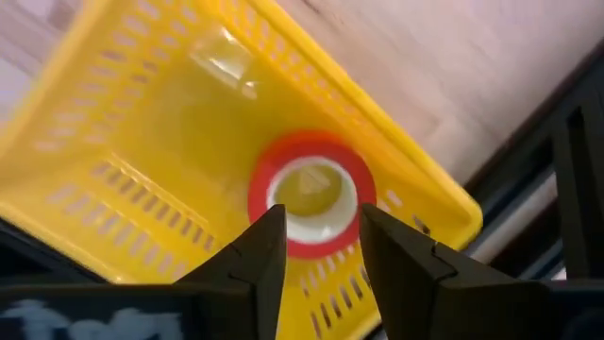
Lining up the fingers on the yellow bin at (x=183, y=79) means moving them 2.6 in left and 1.7 in up.
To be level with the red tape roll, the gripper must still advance 1.7 in.
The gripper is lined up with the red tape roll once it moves 0.3 in left and 0.6 in up.
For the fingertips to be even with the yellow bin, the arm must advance 2.3 in.
